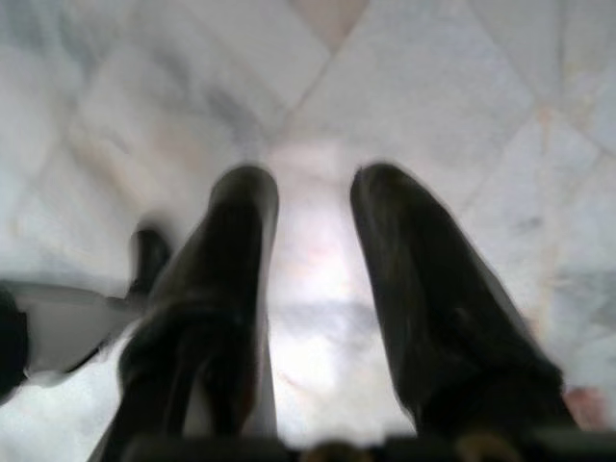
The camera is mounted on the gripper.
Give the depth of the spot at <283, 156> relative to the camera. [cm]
59.8

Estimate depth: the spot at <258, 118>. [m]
0.589

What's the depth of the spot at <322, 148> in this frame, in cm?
60.1

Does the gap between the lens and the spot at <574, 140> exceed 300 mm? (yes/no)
Yes

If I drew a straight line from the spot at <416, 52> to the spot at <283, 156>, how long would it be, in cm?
26.4

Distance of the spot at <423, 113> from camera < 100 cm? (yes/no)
Yes

